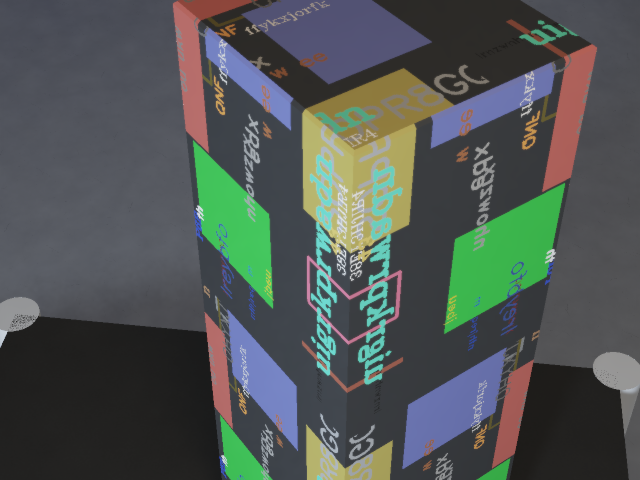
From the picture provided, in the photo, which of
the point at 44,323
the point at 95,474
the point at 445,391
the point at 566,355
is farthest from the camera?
the point at 566,355

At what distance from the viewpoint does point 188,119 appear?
0.885ft

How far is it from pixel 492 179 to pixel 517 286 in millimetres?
45

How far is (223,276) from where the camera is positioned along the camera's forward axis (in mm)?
294

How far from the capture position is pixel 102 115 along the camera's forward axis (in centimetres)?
238.0

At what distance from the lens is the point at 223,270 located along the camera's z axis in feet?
0.958

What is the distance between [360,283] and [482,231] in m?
0.036

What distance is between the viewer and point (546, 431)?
413 millimetres

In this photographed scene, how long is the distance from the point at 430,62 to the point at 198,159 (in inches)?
2.85

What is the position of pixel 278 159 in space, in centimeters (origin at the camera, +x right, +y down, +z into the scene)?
(-0.9, -1.7, 23.6)

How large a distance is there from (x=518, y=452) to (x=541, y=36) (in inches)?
8.28

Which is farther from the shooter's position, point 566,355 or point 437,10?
point 566,355

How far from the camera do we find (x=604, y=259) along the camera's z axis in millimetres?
2045

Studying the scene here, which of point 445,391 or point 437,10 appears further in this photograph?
point 445,391

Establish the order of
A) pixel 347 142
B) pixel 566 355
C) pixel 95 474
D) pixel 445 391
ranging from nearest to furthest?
pixel 347 142, pixel 445 391, pixel 95 474, pixel 566 355

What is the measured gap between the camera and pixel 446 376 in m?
0.281

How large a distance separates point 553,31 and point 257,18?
0.216ft

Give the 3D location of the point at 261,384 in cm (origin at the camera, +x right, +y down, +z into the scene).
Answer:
(-1.6, 4.0, 30.3)

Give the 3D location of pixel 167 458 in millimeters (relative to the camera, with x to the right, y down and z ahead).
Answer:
(-57, 81, 404)

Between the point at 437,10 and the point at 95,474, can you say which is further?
the point at 95,474

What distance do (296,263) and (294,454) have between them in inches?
3.01

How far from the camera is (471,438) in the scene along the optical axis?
0.311m

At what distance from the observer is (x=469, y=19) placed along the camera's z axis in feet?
0.798
